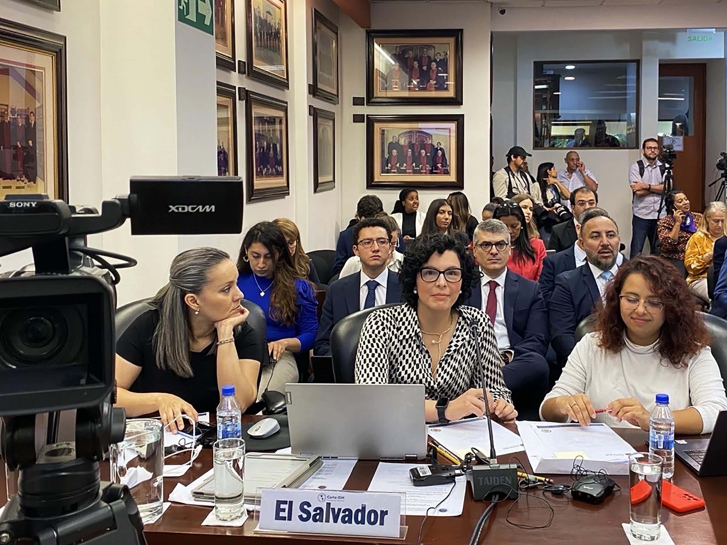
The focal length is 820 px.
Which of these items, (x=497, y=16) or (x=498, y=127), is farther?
(x=498, y=127)

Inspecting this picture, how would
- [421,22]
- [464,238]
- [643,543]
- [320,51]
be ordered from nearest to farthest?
1. [643,543]
2. [464,238]
3. [320,51]
4. [421,22]

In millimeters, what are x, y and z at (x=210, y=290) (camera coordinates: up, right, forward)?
(-61, -514, 2740)

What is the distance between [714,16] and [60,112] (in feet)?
24.5

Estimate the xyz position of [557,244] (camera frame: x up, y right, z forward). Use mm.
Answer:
(210, 1452, 6142)

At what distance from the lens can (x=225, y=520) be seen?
68.0 inches

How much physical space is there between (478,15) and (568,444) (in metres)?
6.98

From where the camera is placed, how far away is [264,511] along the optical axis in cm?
169

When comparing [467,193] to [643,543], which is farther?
[467,193]

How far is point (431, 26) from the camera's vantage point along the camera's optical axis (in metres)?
8.43

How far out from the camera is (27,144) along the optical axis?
2974mm

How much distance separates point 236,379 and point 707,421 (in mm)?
1452

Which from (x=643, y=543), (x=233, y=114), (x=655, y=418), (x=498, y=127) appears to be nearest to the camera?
(x=643, y=543)

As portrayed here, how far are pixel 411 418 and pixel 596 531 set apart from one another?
0.52 metres

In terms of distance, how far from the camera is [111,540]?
114 cm

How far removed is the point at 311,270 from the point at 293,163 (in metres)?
1.69

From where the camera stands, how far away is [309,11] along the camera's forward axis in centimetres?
666

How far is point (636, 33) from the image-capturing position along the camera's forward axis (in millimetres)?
11216

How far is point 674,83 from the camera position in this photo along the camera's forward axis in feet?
39.2

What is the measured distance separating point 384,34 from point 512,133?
3.69 meters

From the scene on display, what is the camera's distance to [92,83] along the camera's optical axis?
3.47 m

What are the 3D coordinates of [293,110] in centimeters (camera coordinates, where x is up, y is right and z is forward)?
(127, -55, 637)
